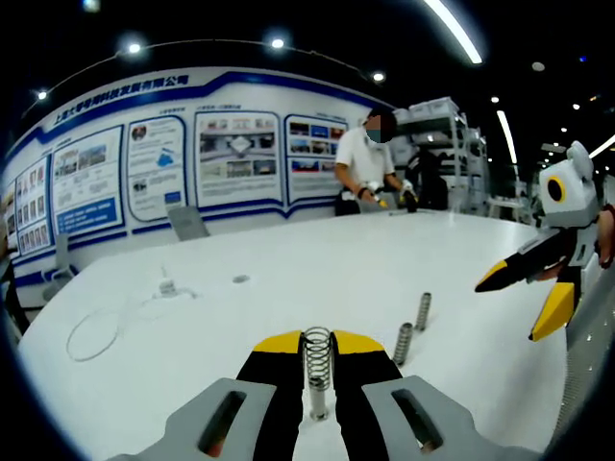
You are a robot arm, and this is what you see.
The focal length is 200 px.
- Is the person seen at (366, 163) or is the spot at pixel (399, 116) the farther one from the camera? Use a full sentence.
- Given the person seen at (366, 163) and the spot at pixel (399, 116), the farther one from the lens is the spot at pixel (399, 116).
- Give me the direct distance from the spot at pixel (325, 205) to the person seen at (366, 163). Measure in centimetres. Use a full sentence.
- Measured in 3D, the distance from the spot at pixel (325, 205) to the person seen at (366, 163) is 119 cm.
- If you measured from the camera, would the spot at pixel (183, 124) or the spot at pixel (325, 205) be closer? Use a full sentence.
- Of the spot at pixel (325, 205) and the spot at pixel (183, 124), the one nearer the lens is the spot at pixel (183, 124).
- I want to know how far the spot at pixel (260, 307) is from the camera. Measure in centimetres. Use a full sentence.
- The z-distance from the camera to the spot at pixel (260, 307) is 32 cm.
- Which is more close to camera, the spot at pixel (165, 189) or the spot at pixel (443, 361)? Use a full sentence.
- Of the spot at pixel (443, 361) and the spot at pixel (165, 189), the one nearer the lens is the spot at pixel (443, 361).
